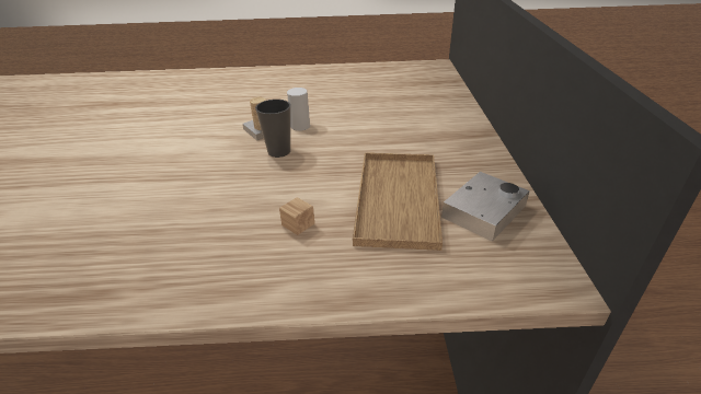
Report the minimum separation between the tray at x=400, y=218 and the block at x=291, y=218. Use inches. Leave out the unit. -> 2.6
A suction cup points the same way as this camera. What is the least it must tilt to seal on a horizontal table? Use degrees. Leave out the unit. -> 54
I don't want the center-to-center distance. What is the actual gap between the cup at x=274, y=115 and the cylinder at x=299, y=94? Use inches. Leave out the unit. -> 2.4
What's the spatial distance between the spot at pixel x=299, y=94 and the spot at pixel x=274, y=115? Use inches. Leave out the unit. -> 5.2
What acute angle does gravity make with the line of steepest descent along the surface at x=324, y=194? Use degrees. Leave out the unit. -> 90
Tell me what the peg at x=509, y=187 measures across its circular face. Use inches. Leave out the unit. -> 1.2
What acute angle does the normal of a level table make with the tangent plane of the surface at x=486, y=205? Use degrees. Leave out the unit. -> 90
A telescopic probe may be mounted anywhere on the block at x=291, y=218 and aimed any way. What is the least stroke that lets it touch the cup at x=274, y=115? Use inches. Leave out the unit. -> 7.6
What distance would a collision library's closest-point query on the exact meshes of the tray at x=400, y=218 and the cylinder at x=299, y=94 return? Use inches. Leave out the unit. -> 7.3
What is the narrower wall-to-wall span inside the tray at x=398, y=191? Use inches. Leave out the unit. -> 5.2
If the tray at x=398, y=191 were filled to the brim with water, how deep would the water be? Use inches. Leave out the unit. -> 0.5
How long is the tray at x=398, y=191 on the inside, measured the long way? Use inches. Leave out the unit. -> 9.9
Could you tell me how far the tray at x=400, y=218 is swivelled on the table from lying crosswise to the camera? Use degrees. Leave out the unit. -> 84
